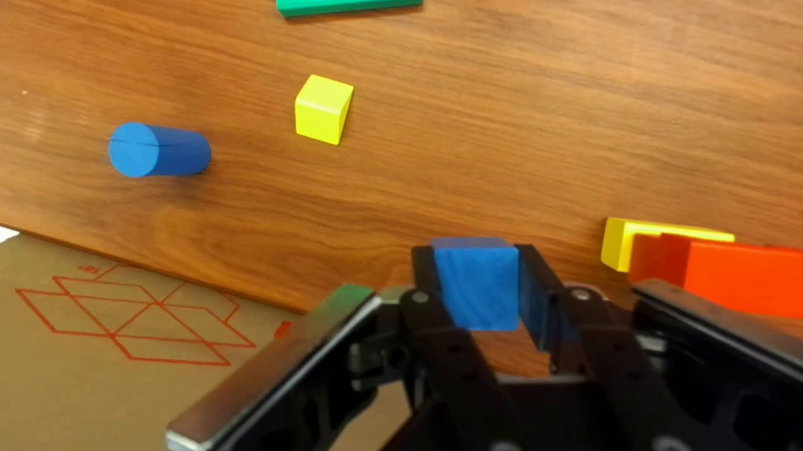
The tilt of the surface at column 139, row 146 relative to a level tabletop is 2°.
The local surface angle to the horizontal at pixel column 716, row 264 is 1°.
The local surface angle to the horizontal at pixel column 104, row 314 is 76°.
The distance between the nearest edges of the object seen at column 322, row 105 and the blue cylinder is 59 mm.
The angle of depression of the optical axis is 82°.
